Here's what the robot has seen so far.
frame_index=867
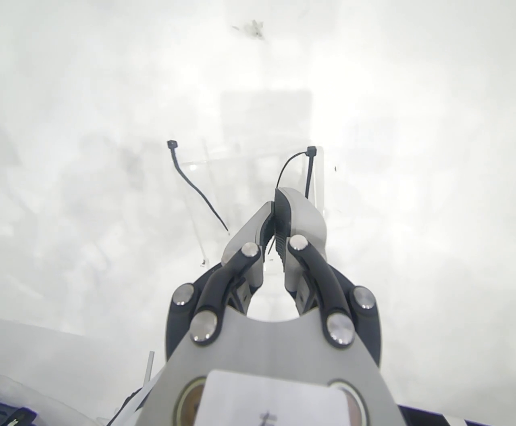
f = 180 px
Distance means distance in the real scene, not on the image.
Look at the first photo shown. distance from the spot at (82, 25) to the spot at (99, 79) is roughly 3.3 cm
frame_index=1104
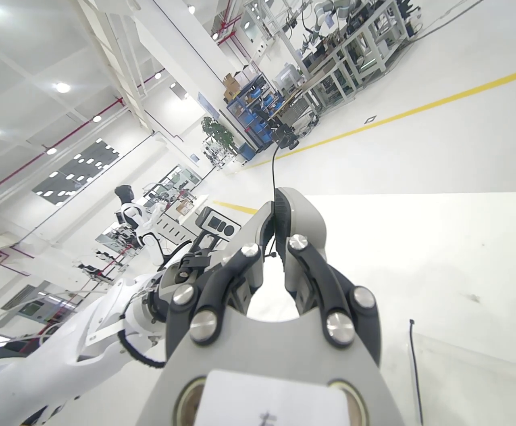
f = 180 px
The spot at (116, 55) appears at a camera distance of 408.7 cm.
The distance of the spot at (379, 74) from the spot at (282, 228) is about 416.0 cm.
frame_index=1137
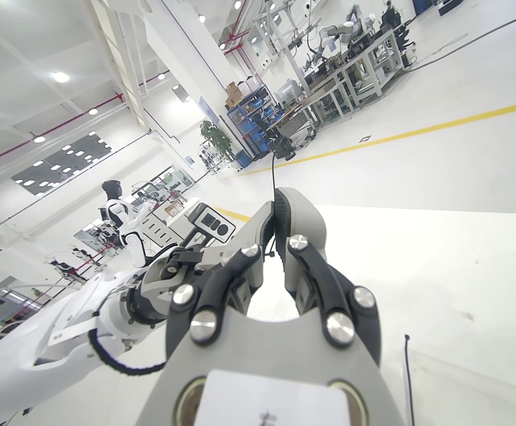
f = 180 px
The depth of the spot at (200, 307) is 6.4 cm.
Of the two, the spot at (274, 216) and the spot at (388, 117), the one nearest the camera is the spot at (274, 216).
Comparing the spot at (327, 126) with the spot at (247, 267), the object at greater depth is the spot at (327, 126).
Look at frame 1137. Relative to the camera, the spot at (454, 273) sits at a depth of 26.1 cm.
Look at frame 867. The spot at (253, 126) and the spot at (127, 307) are 29.0 cm apart.
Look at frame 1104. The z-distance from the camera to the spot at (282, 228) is 11.2 cm.
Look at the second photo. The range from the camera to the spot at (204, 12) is 487.0 cm.
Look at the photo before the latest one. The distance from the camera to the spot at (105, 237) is 491.3 cm.
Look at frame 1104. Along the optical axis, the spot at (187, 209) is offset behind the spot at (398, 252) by 269.6 cm.
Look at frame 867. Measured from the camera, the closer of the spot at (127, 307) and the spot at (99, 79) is the spot at (99, 79).
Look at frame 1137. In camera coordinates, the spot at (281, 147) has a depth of 385.4 cm.
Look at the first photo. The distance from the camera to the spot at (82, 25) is 12.5 cm.
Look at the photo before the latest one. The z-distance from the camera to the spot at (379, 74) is 312.7 cm.
